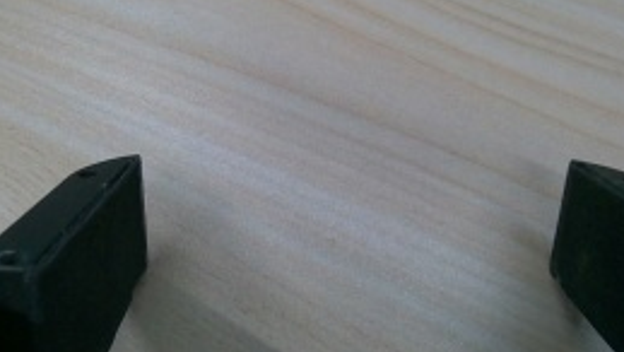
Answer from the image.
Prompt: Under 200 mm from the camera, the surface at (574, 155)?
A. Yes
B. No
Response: A

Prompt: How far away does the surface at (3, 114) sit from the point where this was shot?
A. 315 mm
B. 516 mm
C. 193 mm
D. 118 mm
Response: D

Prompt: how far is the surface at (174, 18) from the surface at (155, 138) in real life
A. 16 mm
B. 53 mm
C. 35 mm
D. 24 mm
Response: C

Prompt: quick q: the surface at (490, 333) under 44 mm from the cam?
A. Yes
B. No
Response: B

